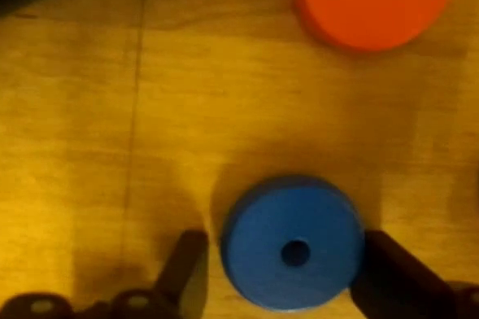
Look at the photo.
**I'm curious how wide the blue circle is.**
Around 3.6 centimetres.

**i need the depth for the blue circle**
Around 15.2 centimetres.

